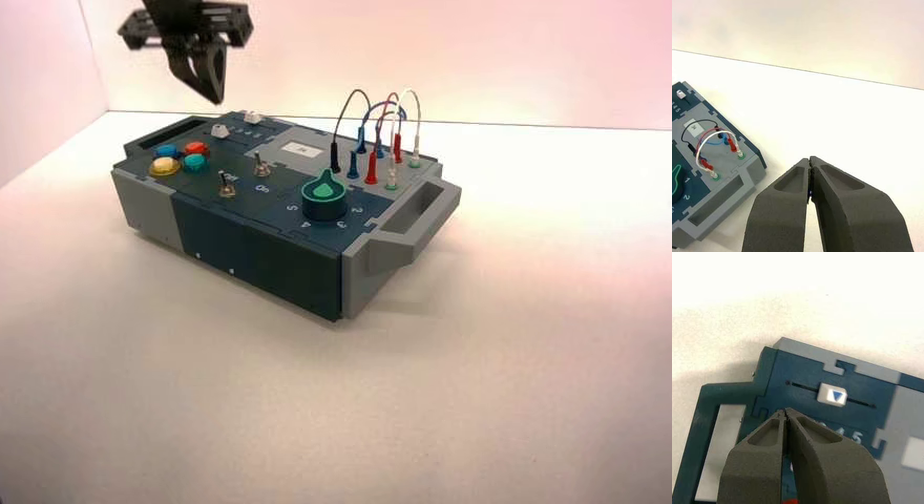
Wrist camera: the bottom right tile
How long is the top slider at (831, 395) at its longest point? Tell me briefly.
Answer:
I'd put the top slider at (831, 395) at 0.9 inches.
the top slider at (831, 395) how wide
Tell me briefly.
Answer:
It measures about 0.6 inches.
